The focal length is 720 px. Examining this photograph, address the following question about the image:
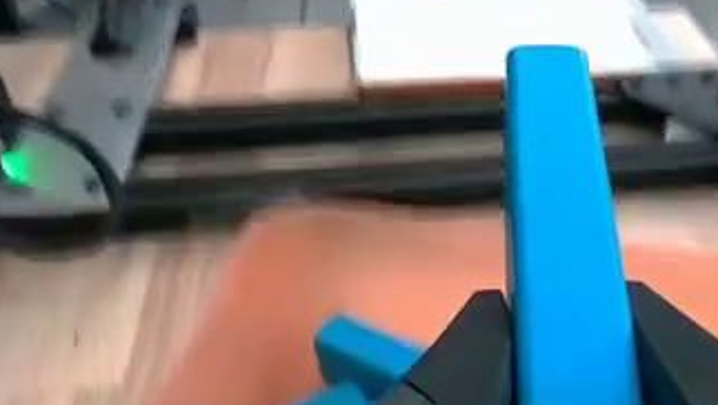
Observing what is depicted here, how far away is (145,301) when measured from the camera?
0.315 m

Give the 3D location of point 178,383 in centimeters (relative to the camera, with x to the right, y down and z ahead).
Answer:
(-4.8, 5.0, 20.9)

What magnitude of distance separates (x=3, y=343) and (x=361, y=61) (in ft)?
0.701

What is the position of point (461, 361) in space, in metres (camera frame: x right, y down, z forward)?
(0.012, 0.018, 0.080)

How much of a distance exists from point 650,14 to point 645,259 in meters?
0.286

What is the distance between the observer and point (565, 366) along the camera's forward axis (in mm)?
83

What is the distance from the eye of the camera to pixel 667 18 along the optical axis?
462mm

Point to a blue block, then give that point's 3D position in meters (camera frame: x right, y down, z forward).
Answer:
[559,250], at (0.028, 0.007, 0.097)

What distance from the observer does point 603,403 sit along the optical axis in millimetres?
79

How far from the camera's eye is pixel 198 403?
0.716 ft

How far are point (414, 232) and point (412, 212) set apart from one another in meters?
0.085

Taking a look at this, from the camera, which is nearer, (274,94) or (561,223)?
(561,223)

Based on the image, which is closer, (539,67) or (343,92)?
(539,67)

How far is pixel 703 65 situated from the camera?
0.384m

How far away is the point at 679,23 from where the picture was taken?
1.516 ft

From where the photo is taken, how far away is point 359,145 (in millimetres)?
374

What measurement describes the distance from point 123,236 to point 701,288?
246mm

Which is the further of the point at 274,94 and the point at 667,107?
the point at 274,94
